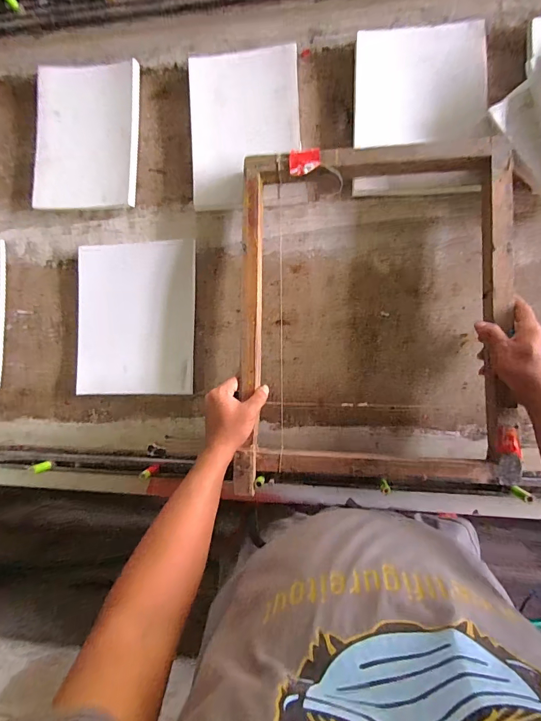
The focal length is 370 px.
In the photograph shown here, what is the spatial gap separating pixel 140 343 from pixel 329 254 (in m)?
0.364

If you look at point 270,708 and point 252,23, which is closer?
point 270,708

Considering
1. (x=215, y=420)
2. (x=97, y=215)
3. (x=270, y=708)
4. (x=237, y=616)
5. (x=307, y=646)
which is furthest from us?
(x=97, y=215)

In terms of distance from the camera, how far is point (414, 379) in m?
0.607

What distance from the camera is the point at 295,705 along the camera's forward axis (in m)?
0.243

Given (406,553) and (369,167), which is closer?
(406,553)

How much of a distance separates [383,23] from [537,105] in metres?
0.296

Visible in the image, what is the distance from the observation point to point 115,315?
0.664 meters

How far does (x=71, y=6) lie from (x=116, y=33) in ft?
0.300

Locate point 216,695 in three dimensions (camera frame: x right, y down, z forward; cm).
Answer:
(-3.9, 23.8, 26.4)

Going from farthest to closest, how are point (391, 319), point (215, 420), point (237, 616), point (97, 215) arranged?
point (97, 215) → point (391, 319) → point (215, 420) → point (237, 616)

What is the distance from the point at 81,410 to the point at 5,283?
27.7 centimetres

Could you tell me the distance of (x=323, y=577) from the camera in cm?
36.1

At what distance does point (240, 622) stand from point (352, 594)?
11.5cm

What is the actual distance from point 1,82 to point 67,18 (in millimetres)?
171

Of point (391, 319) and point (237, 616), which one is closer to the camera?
point (237, 616)

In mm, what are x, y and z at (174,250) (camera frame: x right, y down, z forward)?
(-167, -191, 649)

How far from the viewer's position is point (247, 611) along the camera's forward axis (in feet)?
1.223

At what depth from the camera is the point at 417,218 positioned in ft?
1.997

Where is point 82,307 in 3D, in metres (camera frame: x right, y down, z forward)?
(-0.342, -0.096, 0.676)

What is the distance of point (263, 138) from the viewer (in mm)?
632

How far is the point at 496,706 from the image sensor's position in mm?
222

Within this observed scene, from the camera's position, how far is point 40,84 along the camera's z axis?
2.251 feet
